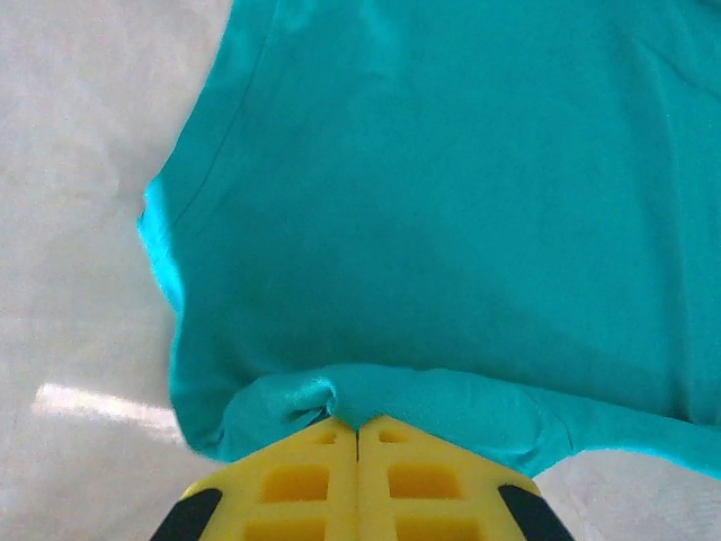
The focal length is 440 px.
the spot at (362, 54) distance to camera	203 mm.
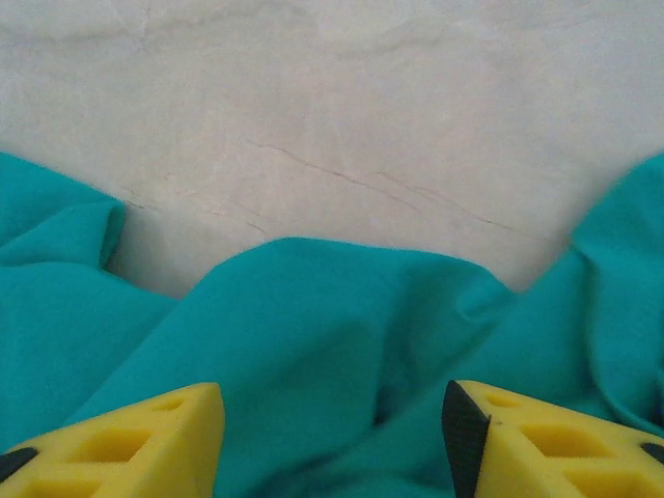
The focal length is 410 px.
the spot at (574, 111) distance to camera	148 mm.
